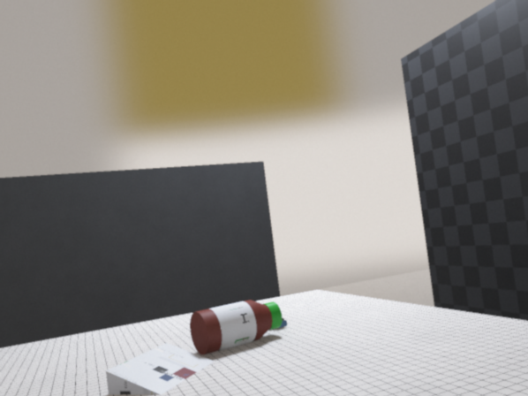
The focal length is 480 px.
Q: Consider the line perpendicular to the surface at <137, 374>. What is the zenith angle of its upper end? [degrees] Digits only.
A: 21
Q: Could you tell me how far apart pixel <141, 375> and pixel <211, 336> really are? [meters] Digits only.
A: 0.09
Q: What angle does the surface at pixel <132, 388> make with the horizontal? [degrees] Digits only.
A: 89
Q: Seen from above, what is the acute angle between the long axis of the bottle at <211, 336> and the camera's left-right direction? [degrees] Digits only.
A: 32
